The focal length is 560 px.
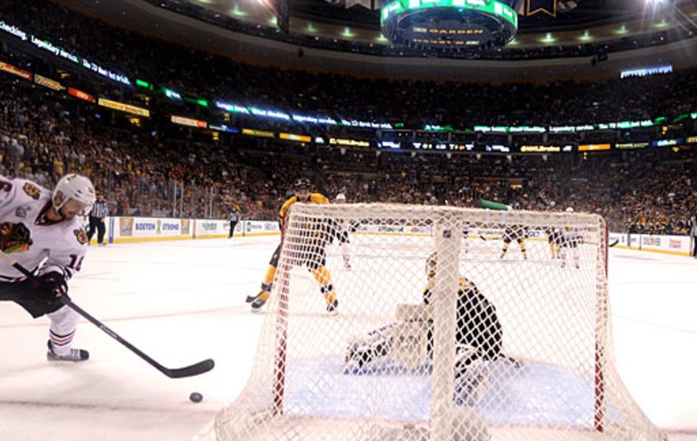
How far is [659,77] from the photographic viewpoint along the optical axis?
103 ft

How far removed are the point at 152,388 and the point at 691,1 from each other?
27574mm

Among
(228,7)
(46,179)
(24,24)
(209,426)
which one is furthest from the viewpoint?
(228,7)

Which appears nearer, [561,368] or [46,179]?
[561,368]

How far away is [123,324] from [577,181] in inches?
1329

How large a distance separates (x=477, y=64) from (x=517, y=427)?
32.9 metres

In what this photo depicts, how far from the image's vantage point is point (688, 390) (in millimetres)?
2775

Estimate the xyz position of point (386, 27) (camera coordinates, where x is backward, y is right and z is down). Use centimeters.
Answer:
(-1455, 95, -495)

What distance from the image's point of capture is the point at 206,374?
9.08ft

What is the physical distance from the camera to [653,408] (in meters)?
2.49

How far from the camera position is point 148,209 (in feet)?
50.4

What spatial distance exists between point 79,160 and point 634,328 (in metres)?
17.3

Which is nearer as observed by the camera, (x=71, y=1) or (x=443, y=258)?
(x=443, y=258)

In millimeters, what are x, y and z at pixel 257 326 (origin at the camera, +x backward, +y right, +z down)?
(-4206, -697, 815)

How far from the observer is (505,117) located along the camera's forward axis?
34793 millimetres

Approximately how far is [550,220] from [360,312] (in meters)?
0.69

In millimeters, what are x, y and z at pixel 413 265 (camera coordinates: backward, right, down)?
(-1779, 204, 144)

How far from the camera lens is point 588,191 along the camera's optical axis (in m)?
32.8

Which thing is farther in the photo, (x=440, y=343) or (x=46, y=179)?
(x=46, y=179)

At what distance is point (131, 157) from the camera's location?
2362 centimetres

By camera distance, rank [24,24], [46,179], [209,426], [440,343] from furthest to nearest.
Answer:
[24,24]
[46,179]
[209,426]
[440,343]

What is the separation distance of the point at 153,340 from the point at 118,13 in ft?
78.3

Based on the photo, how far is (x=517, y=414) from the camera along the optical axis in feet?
7.23
